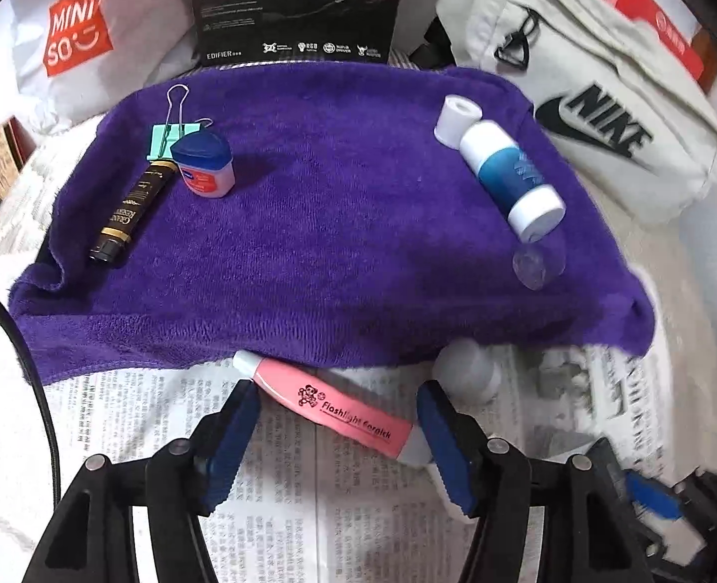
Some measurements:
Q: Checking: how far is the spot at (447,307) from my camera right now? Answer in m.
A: about 0.103 metres
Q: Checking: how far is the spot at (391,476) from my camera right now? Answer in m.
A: about 0.109 metres
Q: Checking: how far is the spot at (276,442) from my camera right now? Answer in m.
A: about 0.110 metres
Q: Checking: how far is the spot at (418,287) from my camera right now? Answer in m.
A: about 0.144 metres
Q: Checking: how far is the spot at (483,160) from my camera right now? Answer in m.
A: about 0.166 metres
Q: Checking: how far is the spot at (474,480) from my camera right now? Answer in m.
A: about 0.063 metres
